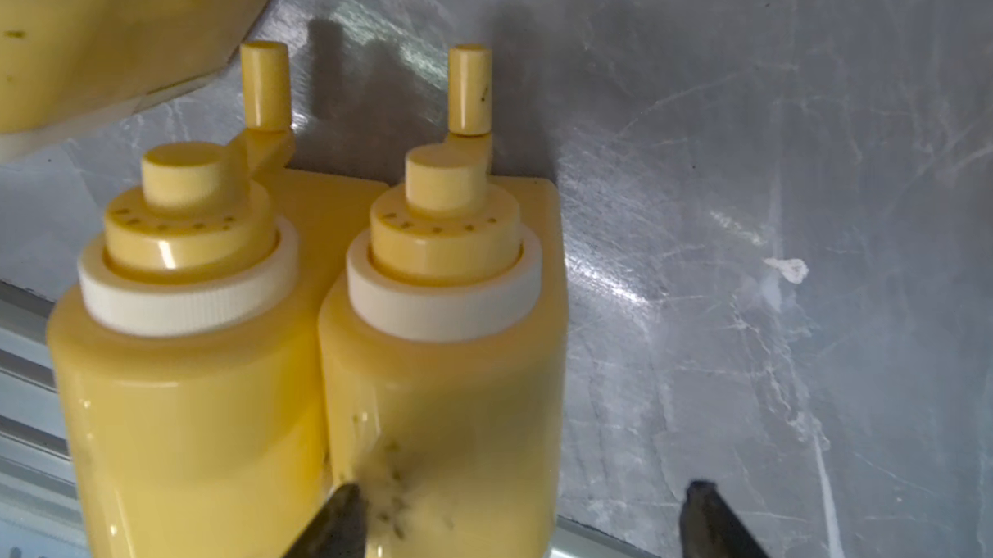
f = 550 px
### Is the yellow pencil sharpener located at <446, 383> less than 55 mm from the gripper's fingertips?
Yes

